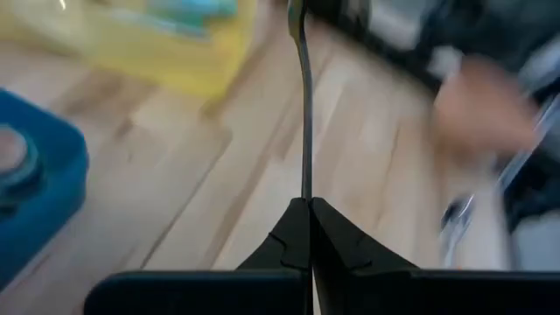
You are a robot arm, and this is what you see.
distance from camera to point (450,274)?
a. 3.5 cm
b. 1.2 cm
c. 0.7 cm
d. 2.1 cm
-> a
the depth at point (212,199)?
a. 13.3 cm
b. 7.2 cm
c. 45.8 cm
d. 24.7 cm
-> d
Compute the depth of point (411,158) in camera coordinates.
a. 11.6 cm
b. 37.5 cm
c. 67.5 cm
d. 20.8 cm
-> b
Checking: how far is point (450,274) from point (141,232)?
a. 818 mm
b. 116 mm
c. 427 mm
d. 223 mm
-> d
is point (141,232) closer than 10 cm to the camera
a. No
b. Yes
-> a
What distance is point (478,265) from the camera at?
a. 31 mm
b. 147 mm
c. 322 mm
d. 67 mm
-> c
